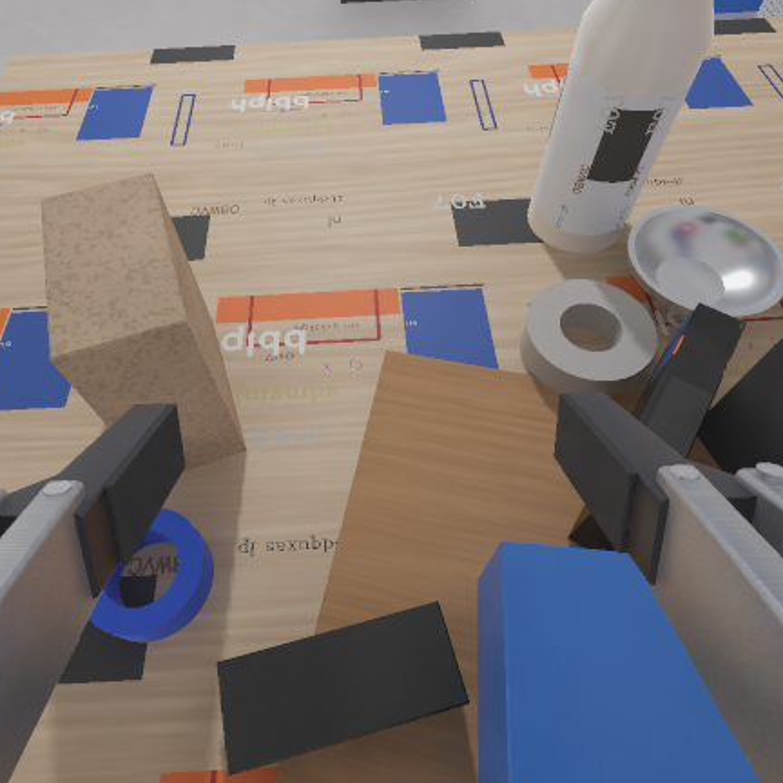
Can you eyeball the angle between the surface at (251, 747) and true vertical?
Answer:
90 degrees
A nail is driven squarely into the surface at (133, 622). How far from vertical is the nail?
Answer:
0 degrees
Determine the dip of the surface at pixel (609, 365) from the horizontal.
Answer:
0 degrees
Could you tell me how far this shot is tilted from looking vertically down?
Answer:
31 degrees
